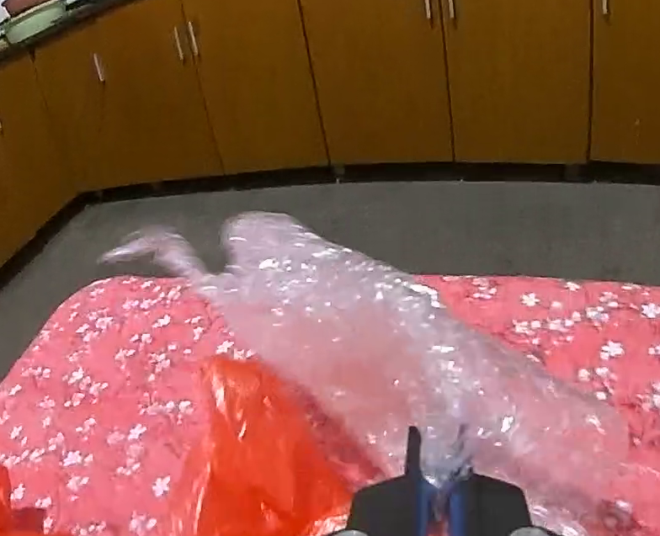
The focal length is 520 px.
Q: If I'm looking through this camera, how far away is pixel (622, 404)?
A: Somewhere near 19 cm.
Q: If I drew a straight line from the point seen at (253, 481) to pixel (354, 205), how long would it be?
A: Looks like 137 cm.
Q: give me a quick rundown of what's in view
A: A black gripper is at the bottom edge, over a pink-red surface with a white flower print. Crumpled clear plastic stretches across it, next to some shiny orange-red plastic. Behind is a grey floor and a row of brown cupboards with metal handles.
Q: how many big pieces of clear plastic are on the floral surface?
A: One
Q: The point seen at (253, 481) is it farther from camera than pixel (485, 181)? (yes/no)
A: no
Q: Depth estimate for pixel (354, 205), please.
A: 149 cm or so.
